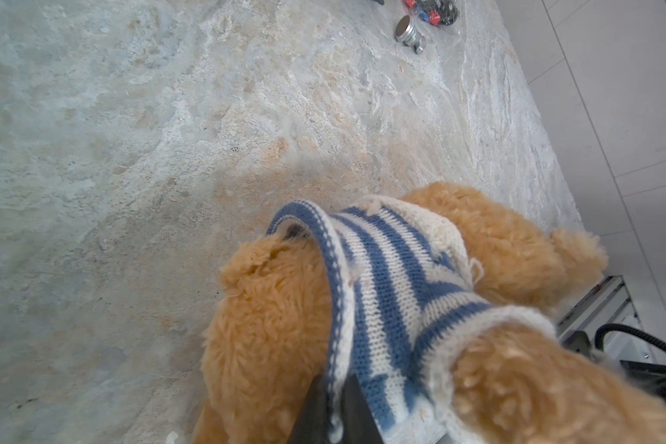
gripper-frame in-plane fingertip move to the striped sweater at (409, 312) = 3.1 cm right, then 1.8 cm up.
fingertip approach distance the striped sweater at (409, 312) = 1.7 cm.
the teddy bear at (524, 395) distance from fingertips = 6.0 cm.
